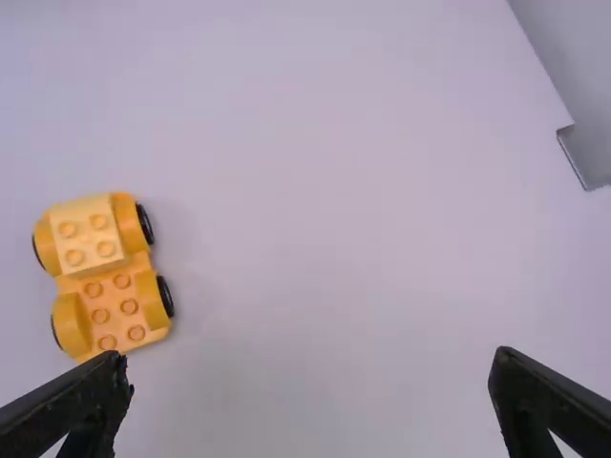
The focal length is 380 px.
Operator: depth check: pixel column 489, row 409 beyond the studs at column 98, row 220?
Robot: Yes.
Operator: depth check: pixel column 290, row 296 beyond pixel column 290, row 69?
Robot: No.
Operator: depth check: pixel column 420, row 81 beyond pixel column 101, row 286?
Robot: Yes.
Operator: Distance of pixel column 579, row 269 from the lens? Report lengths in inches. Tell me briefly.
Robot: Depth: 12.4 inches.
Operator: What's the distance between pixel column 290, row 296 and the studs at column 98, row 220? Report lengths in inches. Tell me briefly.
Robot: Somewhere around 4.9 inches.
